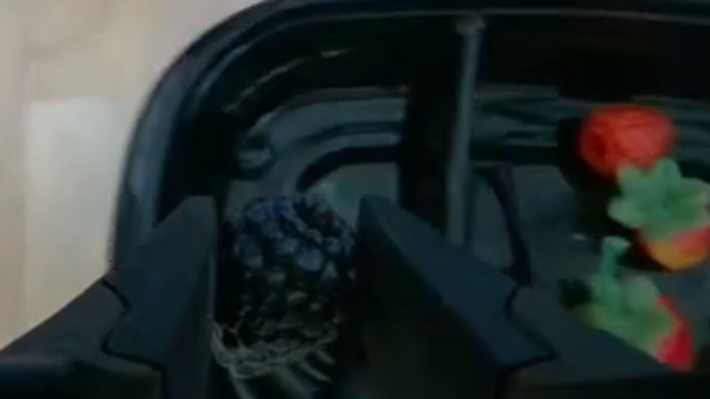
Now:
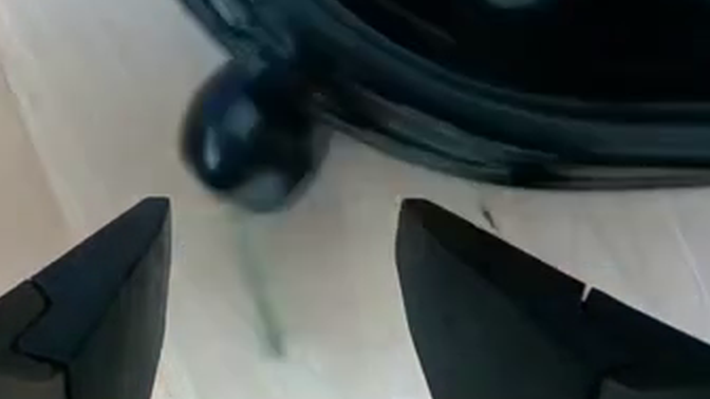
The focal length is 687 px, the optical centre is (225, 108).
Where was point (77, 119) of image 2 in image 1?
hidden
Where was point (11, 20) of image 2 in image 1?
[32, 279]
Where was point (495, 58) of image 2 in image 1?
[278, 397]
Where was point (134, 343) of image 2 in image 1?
on the gripper
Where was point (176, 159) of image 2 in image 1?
hidden
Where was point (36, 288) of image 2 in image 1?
on the gripper
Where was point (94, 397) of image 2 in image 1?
on the gripper
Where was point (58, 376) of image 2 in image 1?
on the gripper
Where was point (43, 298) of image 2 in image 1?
on the gripper
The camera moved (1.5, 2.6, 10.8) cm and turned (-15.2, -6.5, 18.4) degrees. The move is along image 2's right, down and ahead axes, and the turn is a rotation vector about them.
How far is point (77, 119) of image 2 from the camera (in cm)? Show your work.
In image 1: hidden, so can't triangulate
Estimated depth: about 13.1 cm
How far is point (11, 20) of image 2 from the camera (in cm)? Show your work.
In image 1: (32, 279)
Lens distortion: small
Corrected for the turn = (32, 279) rotated by (15.2, 6.5, -18.4) degrees = (150, 131)
Shift in x = 150 - 11 = 139 px
Pixels from centre = 150 - 225 = -75 px
Depth = (focal length * move right - pixels from centre * move ahead) / shift = (687 * 1.5 - (-75) * 10.8) / 139 = (1030.5 - (-810)) / 139 = 1840.5 / 139 = 13.2 cm
